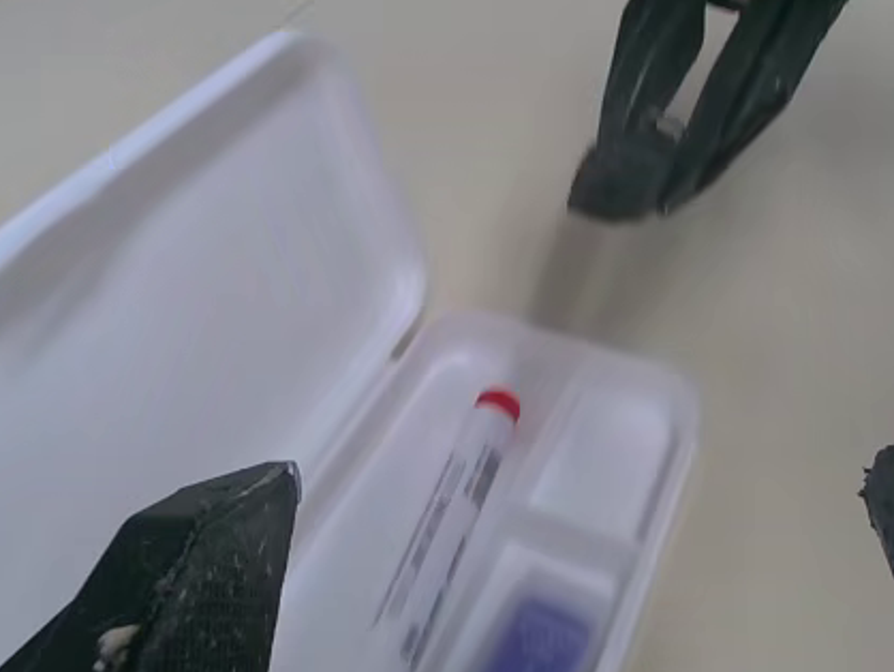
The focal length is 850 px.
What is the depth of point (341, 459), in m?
0.237
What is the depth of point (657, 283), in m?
0.298
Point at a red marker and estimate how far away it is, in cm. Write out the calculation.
Location: (403, 623)
Endpoints: (378, 615), (428, 637)
Size in pixels = sqrt((428 - 378)^2 + (637 - 615)^2) = 55 px
Physical size ≈ 1.4 cm
Depth = focal length * physical size / size in pixels = 850 * 1.4 / 55 = 21.6 cm
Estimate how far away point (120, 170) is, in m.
0.164
